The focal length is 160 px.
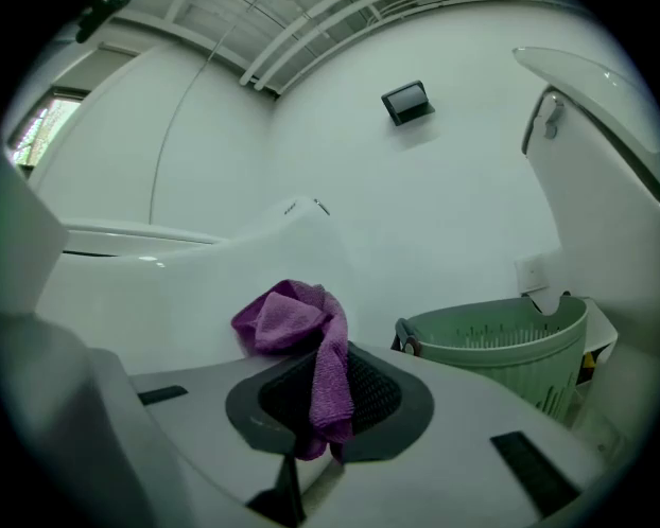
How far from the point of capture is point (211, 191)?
0.843 meters

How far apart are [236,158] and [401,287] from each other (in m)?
1.405

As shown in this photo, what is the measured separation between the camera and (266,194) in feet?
3.553

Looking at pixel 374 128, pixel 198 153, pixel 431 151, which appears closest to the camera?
pixel 431 151

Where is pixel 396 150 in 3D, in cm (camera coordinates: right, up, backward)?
(25.7, 44.4, -51.7)

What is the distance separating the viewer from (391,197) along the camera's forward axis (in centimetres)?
52.6

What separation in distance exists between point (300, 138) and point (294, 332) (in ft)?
4.034

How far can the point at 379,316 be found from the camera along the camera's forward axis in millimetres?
514

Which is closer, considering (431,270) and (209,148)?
(431,270)

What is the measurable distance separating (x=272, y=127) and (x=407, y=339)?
194.0 centimetres

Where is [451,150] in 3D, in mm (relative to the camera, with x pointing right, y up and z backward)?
(410, 385, -391)

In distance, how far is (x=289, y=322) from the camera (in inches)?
3.96

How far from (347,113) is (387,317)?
3.362ft

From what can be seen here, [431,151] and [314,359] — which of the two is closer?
[314,359]

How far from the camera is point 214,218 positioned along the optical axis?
84.9 cm

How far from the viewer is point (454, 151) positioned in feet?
1.262

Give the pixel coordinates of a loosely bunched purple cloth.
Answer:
(293, 314)

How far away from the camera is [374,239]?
0.555 metres
